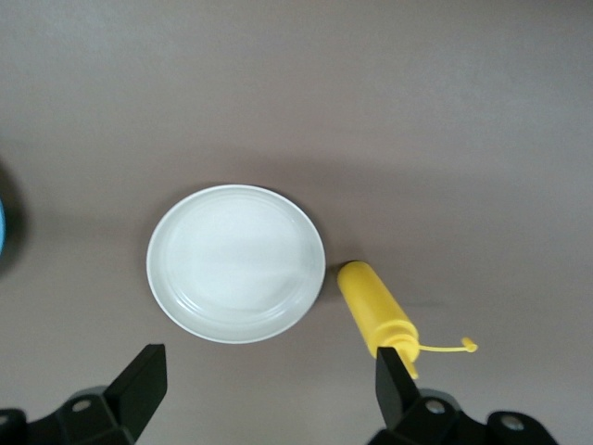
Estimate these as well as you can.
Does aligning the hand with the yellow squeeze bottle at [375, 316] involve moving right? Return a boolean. True
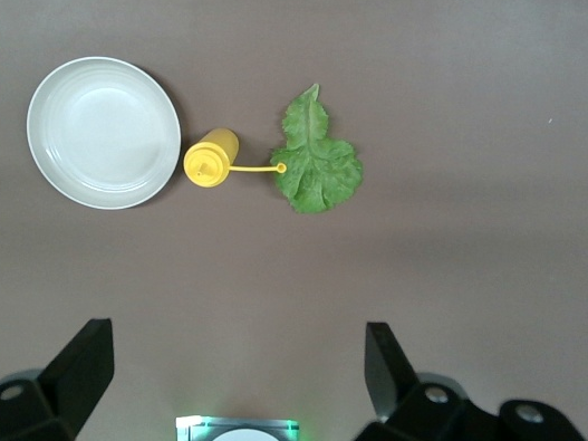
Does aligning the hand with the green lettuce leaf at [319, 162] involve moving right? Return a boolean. True
